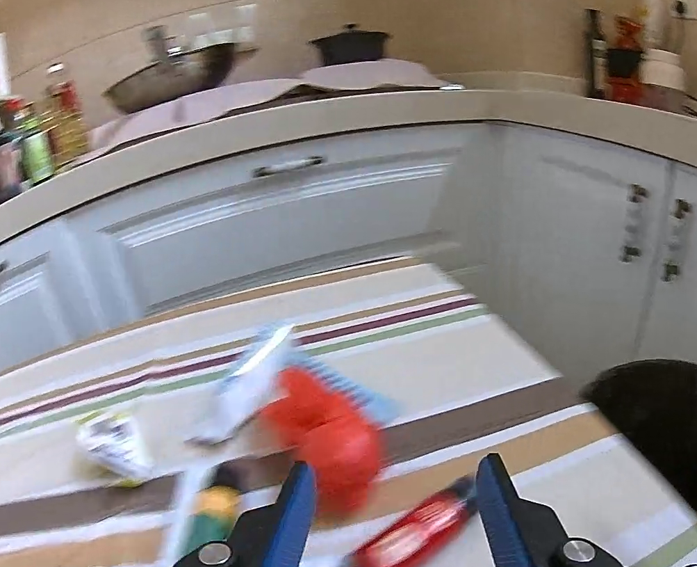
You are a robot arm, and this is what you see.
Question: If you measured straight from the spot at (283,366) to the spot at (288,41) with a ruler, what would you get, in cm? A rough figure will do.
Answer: 112 cm

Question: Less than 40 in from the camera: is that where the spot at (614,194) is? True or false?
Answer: True

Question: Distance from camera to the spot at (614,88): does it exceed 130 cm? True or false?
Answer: False

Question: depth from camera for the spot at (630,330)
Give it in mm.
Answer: 563 mm

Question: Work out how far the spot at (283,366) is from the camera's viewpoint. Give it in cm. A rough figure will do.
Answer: 30 cm

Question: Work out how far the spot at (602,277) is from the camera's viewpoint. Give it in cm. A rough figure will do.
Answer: 61 cm

